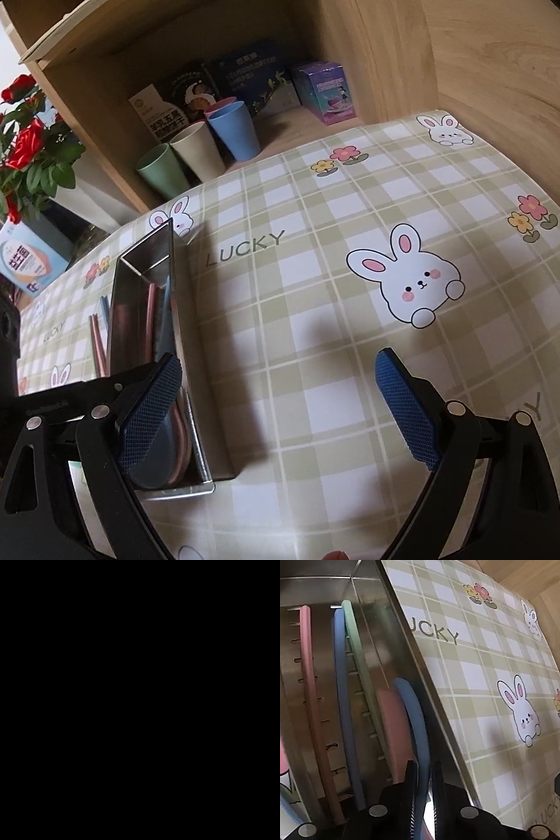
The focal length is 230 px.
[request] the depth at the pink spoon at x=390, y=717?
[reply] approximately 14.0 centimeters
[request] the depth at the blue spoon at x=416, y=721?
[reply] approximately 14.1 centimeters
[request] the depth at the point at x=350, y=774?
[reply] approximately 13.7 centimeters
